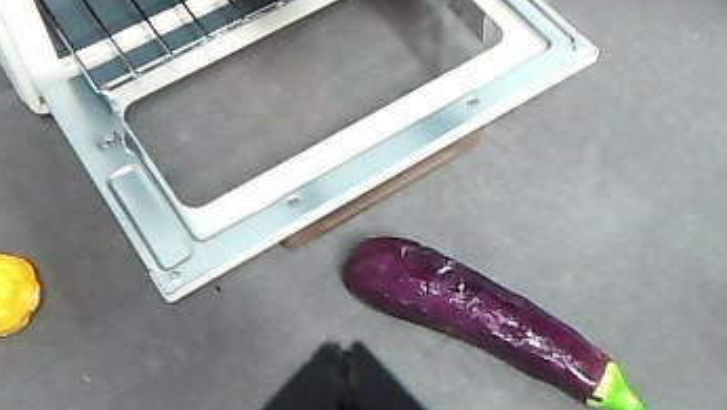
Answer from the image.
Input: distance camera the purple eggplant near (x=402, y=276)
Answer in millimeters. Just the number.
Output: 500
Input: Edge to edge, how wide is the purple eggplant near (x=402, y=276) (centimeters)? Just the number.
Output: 3.4
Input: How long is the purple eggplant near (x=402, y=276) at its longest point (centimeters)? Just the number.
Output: 15.3
